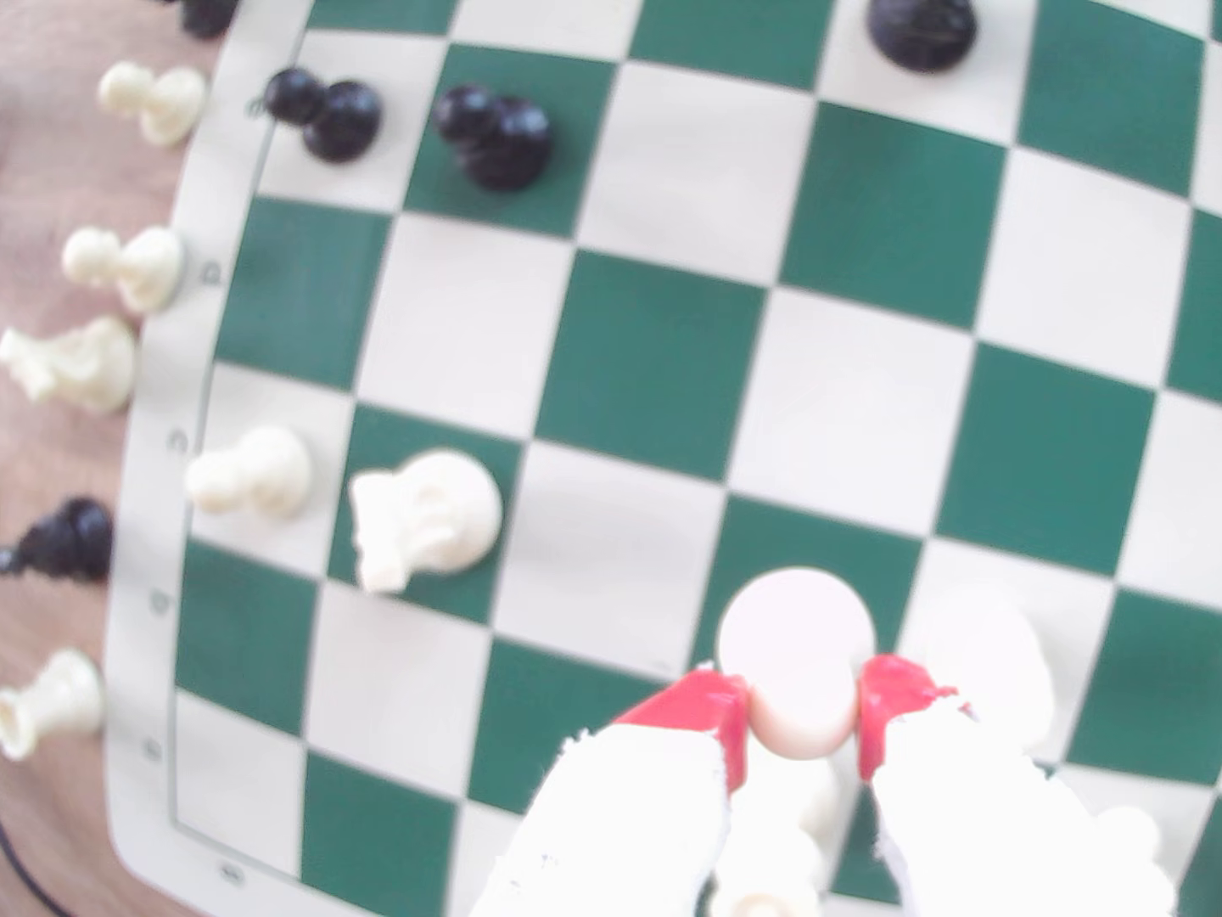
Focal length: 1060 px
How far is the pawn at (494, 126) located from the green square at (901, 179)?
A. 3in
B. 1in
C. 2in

A. 3in

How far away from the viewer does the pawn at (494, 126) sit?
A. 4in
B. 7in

B. 7in

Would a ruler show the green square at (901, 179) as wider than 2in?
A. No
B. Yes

A. No

